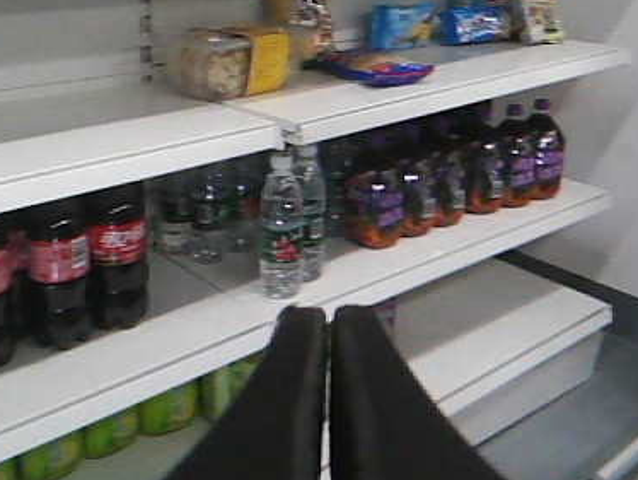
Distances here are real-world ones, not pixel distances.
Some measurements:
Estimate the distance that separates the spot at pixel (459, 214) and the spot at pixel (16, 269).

Roughly 79.2cm in a straight line.

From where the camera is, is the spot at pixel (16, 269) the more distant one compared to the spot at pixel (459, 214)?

no

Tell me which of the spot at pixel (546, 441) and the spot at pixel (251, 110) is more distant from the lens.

The spot at pixel (546, 441) is further away.

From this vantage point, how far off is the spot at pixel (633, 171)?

189.4cm or so.

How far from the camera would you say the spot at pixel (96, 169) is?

The camera is 94.8cm from the spot at pixel (96, 169).

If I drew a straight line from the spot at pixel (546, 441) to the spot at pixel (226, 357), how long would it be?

It comes to 78.1cm.

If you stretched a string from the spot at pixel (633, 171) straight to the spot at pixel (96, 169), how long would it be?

Best guess: 134.9cm.

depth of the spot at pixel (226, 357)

Approximately 117.8cm.

